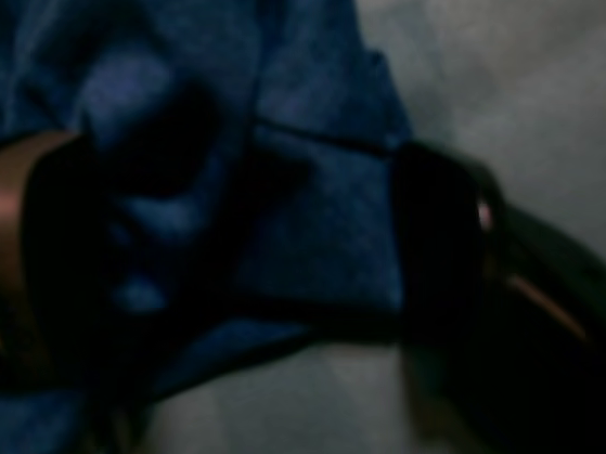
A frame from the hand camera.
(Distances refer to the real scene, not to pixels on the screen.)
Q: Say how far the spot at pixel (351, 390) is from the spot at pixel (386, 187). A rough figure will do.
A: Around 5 cm, point to point.
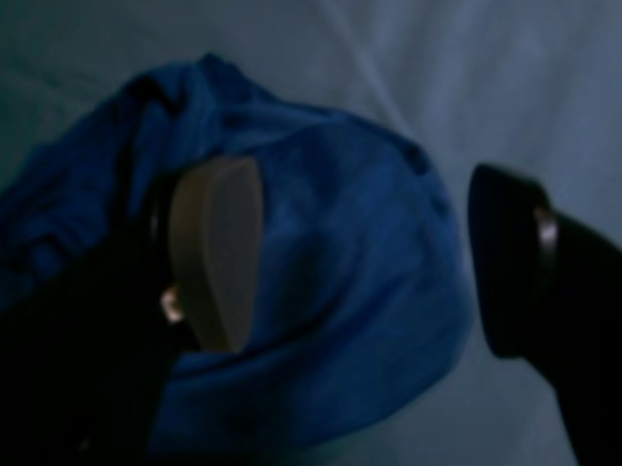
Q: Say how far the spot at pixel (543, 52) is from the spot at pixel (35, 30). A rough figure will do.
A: Around 35 cm, point to point.
